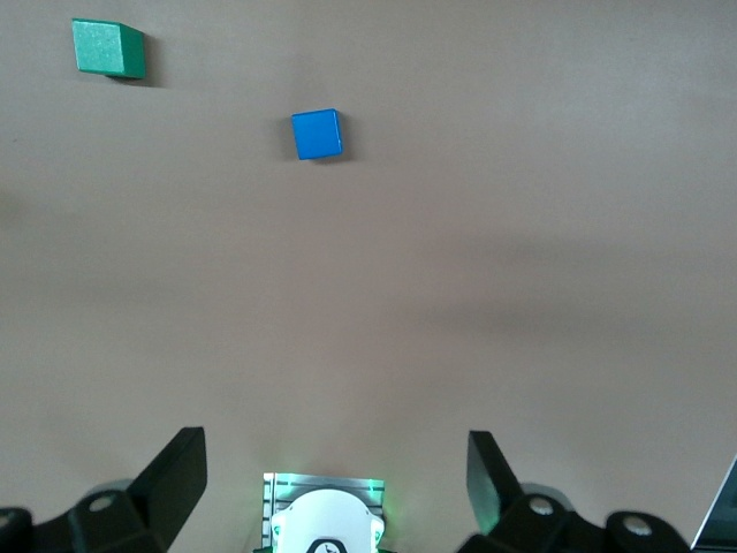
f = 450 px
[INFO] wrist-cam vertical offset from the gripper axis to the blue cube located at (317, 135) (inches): up: 7.1
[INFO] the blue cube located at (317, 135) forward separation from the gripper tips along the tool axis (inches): 14.1
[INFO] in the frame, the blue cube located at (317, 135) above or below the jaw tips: above
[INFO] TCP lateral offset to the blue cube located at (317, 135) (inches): left: 1.8
